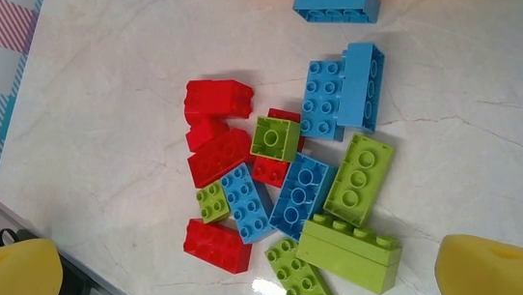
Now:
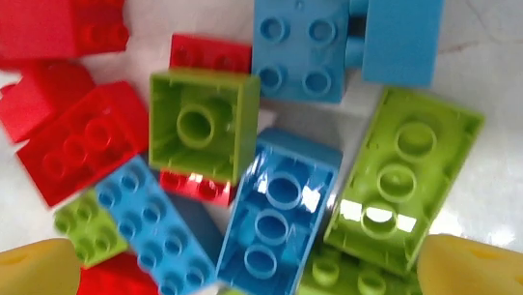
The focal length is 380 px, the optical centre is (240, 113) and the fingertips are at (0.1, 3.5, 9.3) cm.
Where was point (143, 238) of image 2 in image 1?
[237, 204]
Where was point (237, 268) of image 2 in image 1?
[280, 217]
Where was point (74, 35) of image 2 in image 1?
[230, 105]
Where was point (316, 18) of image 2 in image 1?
[325, 102]
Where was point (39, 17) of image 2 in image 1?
[217, 97]
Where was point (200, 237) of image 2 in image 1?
[264, 205]
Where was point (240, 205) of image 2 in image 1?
[286, 184]
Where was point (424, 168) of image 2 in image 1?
[370, 174]
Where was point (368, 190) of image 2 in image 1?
[345, 183]
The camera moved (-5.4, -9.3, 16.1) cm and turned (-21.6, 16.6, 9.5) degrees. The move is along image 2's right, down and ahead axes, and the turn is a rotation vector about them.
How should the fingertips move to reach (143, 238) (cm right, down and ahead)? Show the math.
Same point in image 1: (237, 204)
Lens distortion: small
Corrected for the turn = (237, 204) rotated by (21.6, -16.6, -9.5) degrees = (127, 68)
Parallax in y = 68 − 238 = -170 px
Pixels from centre = 68 − 113 = -45 px
Depth = (focal length × move down − pixels from centre × move ahead) ÷ parallax = (380 × (-9.3) − (-45) × 16.1) ÷ (-170) = (-3534 − (-724.5)) ÷ (-170) = -2809.5 ÷ (-170) = 16.5 cm
Right of the camera = (x − centre x) × depth ÷ focal length = (143 − 240) × 16.5 ÷ 380 = -4.2 cm
Down from the camera = (y − centre y) × depth ÷ focal length = (238 − 113) × 16.5 ÷ 380 = 5.4 cm
From the fingertips = (right, down, depth) − fingertips = (-4.2, 5.4, 16.5) − (0.1, 3.5, 9.3) = (-4.3, 1.9, 7.2) cm
Would closing now pinch that exact spot? no
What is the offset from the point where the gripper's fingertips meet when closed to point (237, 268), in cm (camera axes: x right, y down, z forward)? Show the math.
Same point in image 1: (280, 217)
Lens distortion: small
Corrected for the turn = (280, 217) rotated by (21.6, -16.6, -9.5) degrees = (173, 72)
Parallax in y = 72 − 268 = -196 px
Pixels from centre = 72 − 113 = -41 px
Depth = (focal length × move down − pixels from centre × move ahead) ÷ parallax = (380 × (-9.3) − (-41) × 16.1) ÷ (-196) = (-3534 − (-660.1)) ÷ (-196) = -2873.9 ÷ (-196) = 14.7 cm
Right of the camera = (x − centre x) × depth ÷ focal length = (237 − 240) × 14.7 ÷ 380 = -0.1 cm
Down from the camera = (y − centre y) × depth ÷ focal length = (268 − 113) × 14.7 ÷ 380 = 6.0 cm
From the fingertips = (right, down, depth) − fingertips = (-0.1, 6.0, 14.7) − (0.1, 3.5, 9.3) = (-0.2, 2.5, 5.4) cm
Would closing now pinch that exact spot? no
